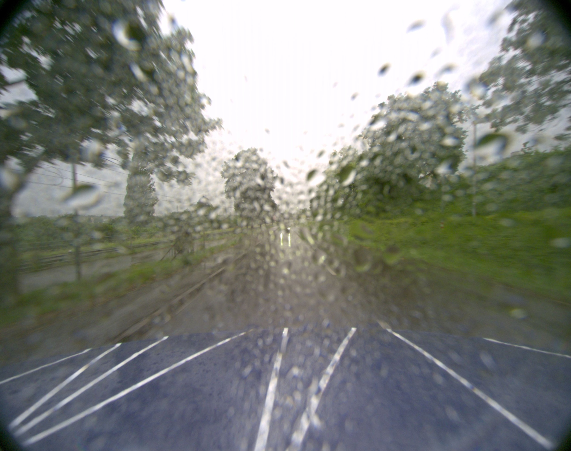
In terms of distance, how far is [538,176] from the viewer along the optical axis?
12.5 meters

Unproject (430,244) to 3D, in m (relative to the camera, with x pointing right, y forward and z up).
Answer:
(6.01, 8.40, -0.69)

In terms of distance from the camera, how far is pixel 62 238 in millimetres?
27359

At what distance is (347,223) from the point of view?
2657 cm

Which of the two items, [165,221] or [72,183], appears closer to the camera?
[72,183]

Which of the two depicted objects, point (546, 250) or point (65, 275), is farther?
point (65, 275)

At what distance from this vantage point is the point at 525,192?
12.7 metres

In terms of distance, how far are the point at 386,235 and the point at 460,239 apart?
17.9 ft

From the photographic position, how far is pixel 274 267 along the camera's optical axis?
7.71 m

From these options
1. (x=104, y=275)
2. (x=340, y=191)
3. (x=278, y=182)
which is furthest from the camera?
(x=340, y=191)

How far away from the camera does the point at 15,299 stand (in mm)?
4032

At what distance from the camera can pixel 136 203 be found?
77057 mm

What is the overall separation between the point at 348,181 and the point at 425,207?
2437cm

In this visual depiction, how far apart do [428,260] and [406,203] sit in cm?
2132

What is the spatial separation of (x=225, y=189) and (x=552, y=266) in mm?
31486

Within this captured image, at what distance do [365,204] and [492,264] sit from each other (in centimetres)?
2819

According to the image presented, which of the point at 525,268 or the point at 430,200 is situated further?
the point at 430,200

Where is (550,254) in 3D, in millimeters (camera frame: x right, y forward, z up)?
(6368, 4844, -632)

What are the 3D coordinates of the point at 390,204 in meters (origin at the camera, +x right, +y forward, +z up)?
(15.59, 30.13, 3.56)

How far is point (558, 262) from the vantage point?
456cm

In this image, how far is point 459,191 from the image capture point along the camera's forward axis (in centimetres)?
1734

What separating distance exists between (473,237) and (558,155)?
1242cm

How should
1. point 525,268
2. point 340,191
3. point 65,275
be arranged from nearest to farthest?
point 525,268
point 65,275
point 340,191
